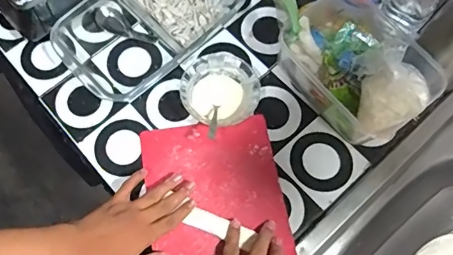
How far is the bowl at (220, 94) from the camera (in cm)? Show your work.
Edge pixels: (179, 89), (260, 89)
Actual span ≈ 11.9 cm
Apparent span = 260 - 179 = 81 px
Focal length ≈ 430 px
Depth = focal length * actual span / apparent span = 430 * 11.9 / 81 = 63.2 cm
